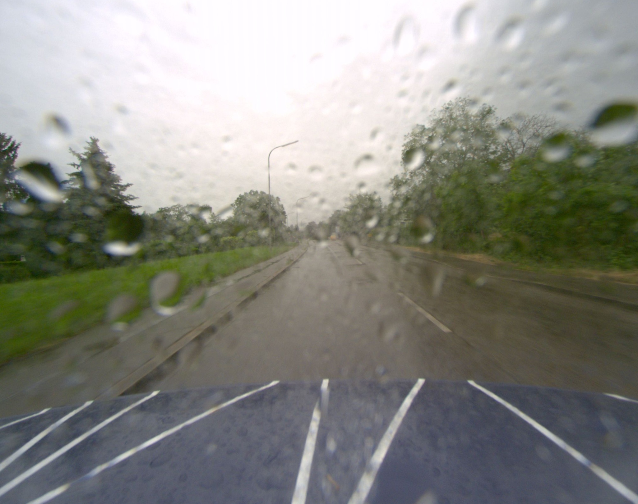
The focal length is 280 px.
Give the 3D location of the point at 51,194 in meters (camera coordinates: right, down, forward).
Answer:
(-17.31, -3.77, 18.71)

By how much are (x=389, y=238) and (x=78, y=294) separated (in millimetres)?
35556

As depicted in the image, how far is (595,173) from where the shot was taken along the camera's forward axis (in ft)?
35.8

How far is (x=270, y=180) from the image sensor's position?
21.9 metres

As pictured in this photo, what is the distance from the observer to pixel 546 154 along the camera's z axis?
1259cm

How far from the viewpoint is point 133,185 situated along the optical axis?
2218cm

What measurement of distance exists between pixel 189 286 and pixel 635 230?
45.2ft

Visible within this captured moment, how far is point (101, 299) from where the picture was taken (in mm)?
6299

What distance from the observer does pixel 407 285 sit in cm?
888

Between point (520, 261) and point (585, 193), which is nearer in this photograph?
point (585, 193)

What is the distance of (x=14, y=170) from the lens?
38779 mm

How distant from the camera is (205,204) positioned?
7475 cm

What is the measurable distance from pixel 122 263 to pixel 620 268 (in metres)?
27.9

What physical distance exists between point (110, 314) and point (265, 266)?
985 centimetres

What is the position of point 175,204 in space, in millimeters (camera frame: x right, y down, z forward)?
(-37353, -12582, 74428)

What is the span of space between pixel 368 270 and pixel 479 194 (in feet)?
29.8

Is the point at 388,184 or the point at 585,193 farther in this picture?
the point at 388,184

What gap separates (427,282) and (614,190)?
7.17 metres

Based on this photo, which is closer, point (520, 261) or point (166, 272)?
point (166, 272)

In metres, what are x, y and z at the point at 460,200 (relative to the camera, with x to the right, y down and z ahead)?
(8.48, -3.08, 16.51)

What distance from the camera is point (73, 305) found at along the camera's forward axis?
561cm

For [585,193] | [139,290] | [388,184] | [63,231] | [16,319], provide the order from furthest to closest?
[388,184], [63,231], [585,193], [139,290], [16,319]

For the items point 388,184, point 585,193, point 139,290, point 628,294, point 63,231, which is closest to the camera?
point 139,290
